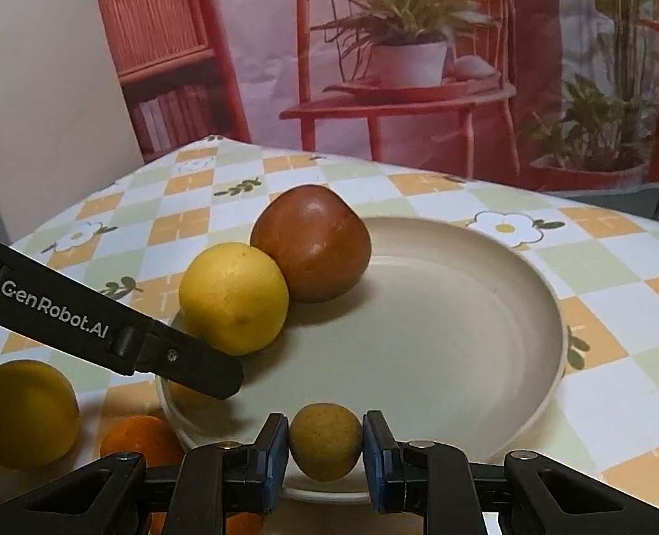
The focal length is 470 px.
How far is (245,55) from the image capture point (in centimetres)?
75.8

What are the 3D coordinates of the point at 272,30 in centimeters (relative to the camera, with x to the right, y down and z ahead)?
(-9.6, -41.5, 74.2)

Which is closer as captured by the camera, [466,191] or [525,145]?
[466,191]

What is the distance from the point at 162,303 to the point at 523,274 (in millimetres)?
225

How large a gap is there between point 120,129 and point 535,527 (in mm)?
1215

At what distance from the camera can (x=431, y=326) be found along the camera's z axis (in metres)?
0.236

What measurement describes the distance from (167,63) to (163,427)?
0.736 metres

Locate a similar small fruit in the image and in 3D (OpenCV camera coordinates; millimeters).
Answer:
[326, 441], at (-1, 49, 126)

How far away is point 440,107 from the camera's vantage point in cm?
84.9

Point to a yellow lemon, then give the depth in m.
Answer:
(234, 298), 0.214 m

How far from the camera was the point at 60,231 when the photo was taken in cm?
44.9

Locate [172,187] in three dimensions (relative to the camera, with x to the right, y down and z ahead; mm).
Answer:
(-170, -90, 488)

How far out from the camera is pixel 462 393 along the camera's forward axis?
19.7cm

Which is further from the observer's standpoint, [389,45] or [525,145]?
[525,145]

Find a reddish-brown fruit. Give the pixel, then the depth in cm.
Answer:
[311, 243], 23.5 cm

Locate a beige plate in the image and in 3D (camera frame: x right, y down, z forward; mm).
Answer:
(442, 328), at (57, 30, 234)

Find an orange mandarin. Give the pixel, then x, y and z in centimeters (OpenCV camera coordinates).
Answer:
(140,438), at (-7.8, 6.8, 17.2)

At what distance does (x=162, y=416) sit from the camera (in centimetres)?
21.5

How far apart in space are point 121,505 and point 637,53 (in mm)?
1140

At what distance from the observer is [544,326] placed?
20.4cm

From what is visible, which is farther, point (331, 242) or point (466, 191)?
point (466, 191)

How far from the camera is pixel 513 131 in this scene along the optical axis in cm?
88.6
